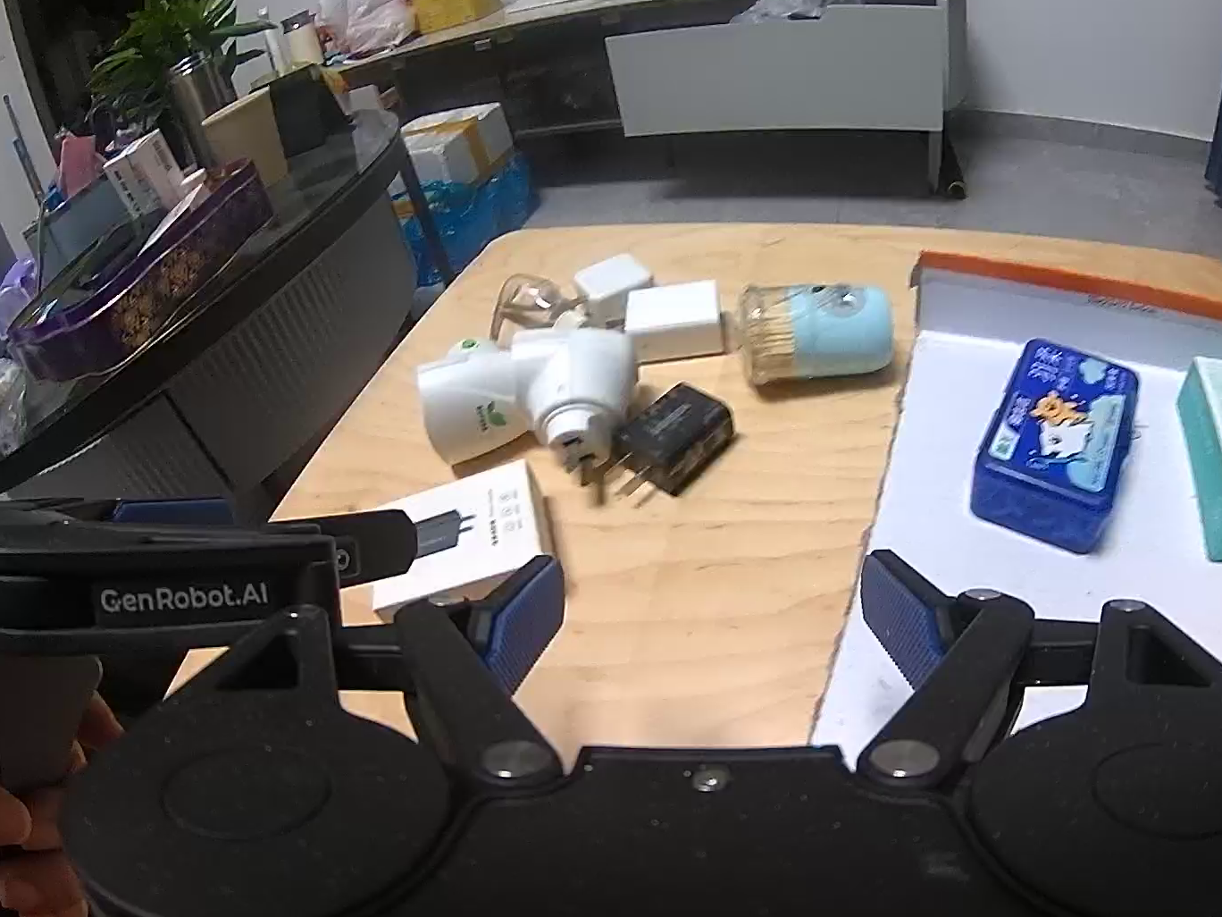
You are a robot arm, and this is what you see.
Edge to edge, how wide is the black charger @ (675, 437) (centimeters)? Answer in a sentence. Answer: Edge to edge, the black charger @ (675, 437) spans 3.7 cm.
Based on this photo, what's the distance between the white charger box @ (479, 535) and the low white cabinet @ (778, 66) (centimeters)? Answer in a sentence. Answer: Measured point to point, the white charger box @ (479, 535) and the low white cabinet @ (778, 66) are 104.1 cm apart.
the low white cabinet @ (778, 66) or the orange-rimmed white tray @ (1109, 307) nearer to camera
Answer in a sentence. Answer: Of the low white cabinet @ (778, 66) and the orange-rimmed white tray @ (1109, 307), the lower depth value goes to the orange-rimmed white tray.
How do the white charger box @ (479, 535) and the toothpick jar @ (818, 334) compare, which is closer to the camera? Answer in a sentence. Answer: In the comparison between the white charger box @ (479, 535) and the toothpick jar @ (818, 334), the closer to the camera is the white charger box.
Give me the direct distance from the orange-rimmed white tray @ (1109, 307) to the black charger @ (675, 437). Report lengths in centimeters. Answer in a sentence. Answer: distance from the orange-rimmed white tray @ (1109, 307) to the black charger @ (675, 437) is roughly 22.7 cm
